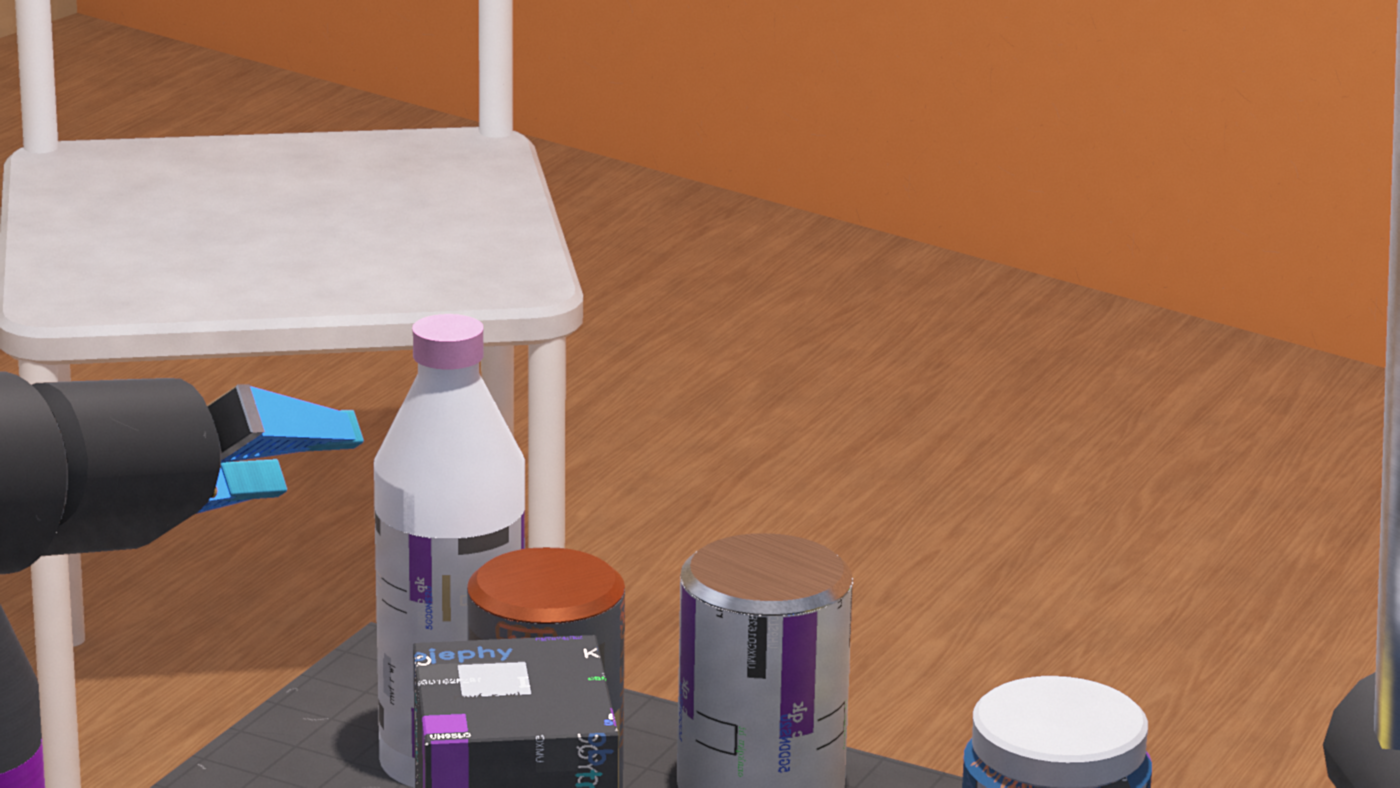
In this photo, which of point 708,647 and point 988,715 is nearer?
point 988,715

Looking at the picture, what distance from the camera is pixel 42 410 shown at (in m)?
1.123

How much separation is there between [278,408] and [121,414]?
0.061 m

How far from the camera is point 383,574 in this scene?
1.594 meters

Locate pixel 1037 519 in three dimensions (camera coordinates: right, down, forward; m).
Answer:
(0.322, 0.120, 3.510)

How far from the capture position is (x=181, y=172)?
301.5cm

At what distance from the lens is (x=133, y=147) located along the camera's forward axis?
10.067ft

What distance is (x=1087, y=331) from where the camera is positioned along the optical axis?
3.942 meters

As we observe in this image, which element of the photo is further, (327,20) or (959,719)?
(327,20)

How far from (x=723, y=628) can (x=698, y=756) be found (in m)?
0.067

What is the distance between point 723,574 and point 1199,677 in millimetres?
1709

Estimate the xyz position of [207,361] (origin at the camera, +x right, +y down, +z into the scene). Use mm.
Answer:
(-511, -34, 3825)

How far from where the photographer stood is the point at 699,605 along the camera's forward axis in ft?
5.129

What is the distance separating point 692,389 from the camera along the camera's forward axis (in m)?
3.780

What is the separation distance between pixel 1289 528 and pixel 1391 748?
2.111 meters

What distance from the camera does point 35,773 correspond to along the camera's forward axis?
141.3 centimetres
